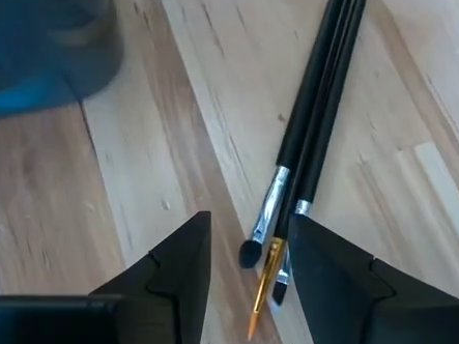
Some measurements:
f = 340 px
Which direction and how far sideways to align the fingertips with the thin dark paintbrush at (302,109)?
Answer:
Around 2.1 centimetres to the right.
What's the approach distance from the fingertips to the thin dark paintbrush at (302,109)?
Answer:
3.9 centimetres along the approach axis.
